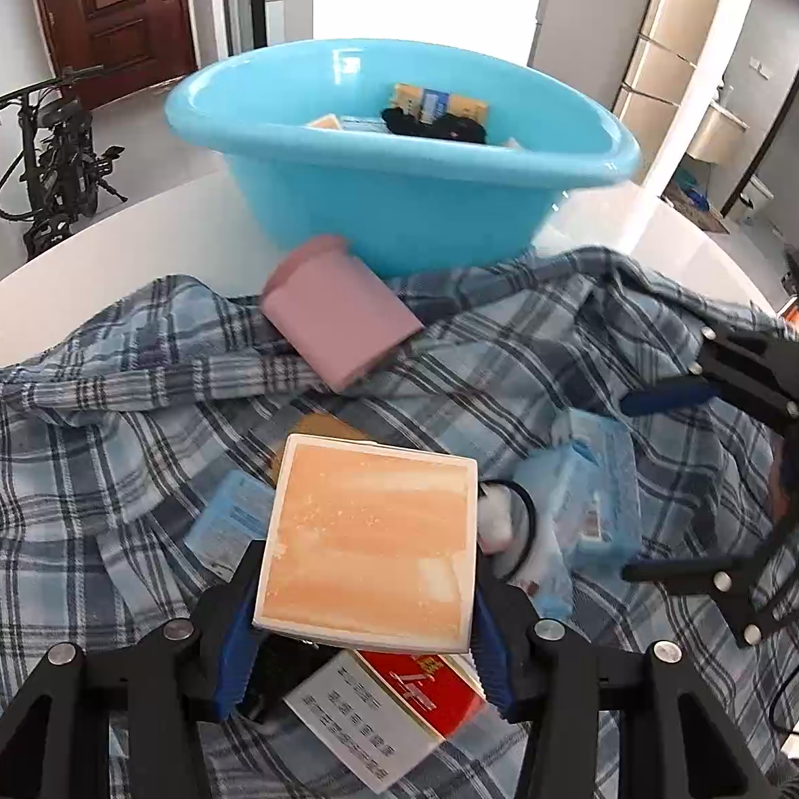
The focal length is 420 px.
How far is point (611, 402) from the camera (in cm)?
21.5
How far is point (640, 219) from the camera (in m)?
0.336
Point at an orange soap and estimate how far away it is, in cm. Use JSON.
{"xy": [369, 560], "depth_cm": 9.1}
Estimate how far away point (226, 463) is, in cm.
19.7
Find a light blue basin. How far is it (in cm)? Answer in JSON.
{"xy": [410, 202], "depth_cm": 16.9}
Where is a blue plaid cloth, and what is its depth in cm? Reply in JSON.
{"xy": [42, 508], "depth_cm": 16.3}
